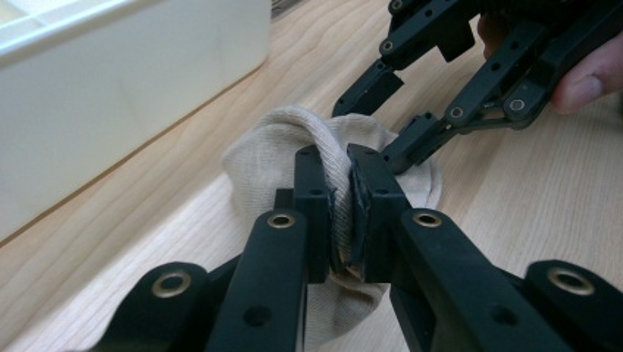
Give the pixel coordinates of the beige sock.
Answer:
(294, 138)

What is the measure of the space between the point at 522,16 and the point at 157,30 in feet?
0.51

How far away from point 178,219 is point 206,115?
69mm

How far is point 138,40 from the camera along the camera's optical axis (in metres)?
0.13

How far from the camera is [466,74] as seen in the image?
24.0 cm

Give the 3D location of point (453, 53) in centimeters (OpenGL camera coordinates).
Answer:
(8.2, 7.1, -18.4)

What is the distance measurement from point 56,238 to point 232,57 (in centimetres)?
12.8

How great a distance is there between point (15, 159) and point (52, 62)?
4.1 centimetres

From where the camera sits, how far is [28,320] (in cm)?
12.4

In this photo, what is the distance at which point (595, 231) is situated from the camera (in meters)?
0.17

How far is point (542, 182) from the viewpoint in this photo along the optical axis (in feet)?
0.62

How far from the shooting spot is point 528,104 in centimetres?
12.4

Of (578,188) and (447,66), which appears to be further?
(447,66)

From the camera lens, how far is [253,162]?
117 mm

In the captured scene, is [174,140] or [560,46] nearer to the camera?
[560,46]

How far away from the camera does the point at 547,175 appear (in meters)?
0.19

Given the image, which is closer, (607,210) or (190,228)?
(190,228)

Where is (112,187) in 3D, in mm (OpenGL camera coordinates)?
(-100, -5, -160)
